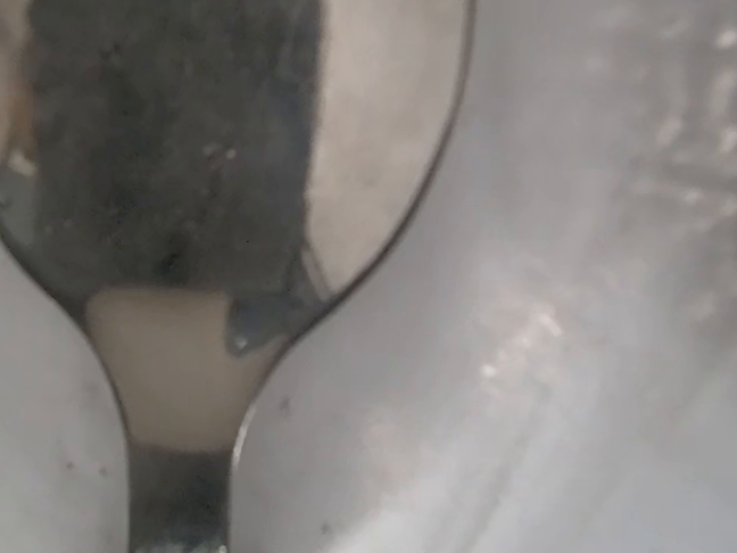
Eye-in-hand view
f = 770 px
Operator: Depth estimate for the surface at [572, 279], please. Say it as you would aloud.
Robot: eight centimetres
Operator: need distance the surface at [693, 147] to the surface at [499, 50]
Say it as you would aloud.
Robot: two centimetres
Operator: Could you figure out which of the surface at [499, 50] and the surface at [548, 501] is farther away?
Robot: the surface at [548, 501]
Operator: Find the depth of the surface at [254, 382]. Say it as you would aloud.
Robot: eight centimetres
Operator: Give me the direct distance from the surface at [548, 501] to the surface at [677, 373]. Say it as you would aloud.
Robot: two centimetres
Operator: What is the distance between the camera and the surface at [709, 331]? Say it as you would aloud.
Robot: nine centimetres
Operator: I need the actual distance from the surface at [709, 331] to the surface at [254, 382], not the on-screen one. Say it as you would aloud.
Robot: four centimetres
